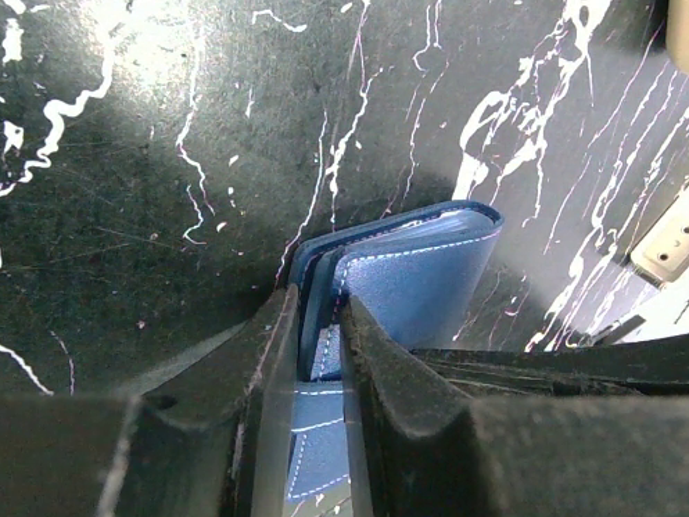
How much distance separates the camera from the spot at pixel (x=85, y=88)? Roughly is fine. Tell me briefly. Estimated at 87 mm.
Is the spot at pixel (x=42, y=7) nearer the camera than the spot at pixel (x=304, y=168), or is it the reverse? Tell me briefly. The spot at pixel (x=42, y=7) is in front.
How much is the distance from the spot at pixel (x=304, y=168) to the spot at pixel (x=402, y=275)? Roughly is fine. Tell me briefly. I get 44 mm.
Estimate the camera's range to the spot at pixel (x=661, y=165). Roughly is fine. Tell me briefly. Somewhere near 316 mm.
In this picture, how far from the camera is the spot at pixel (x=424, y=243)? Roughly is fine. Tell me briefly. I'd say 153 mm.
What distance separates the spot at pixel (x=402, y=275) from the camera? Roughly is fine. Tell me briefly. Looks like 154 mm.
